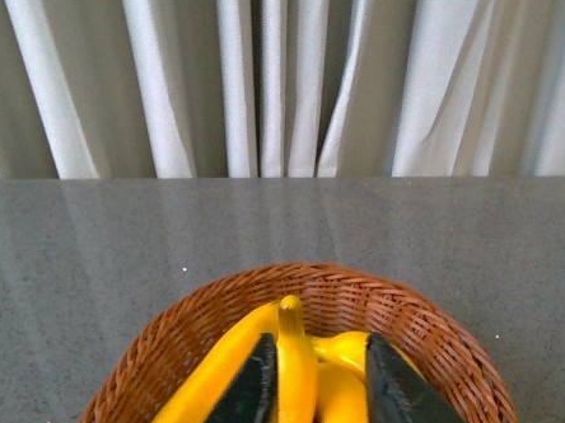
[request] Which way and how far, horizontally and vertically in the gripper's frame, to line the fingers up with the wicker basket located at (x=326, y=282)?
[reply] 2.7 centimetres right, 15.9 centimetres down.
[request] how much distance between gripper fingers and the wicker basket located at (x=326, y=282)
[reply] 29.2 centimetres.
